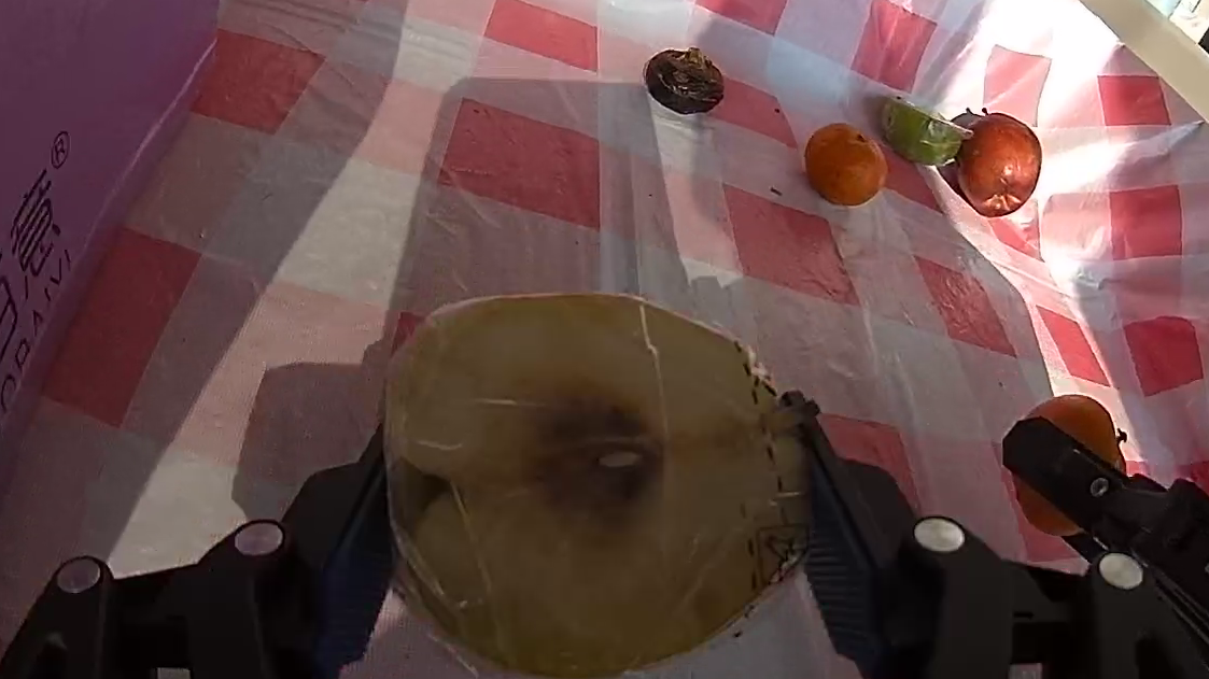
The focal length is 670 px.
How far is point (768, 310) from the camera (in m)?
0.233
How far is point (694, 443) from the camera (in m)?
0.097
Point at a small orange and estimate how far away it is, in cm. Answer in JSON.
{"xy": [841, 159], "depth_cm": 30.0}
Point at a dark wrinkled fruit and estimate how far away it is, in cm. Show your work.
Pixel: (686, 81)
Opposite edges: (646, 84), (723, 80)
Apparent span = √((723 − 646)² + (84 − 80)²) = 77 px
Physical span ≈ 3.8 cm
Depth = focal length × physical span / apparent span = 670 × 3.8 / 77 = 33.1 cm
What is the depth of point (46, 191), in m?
0.090
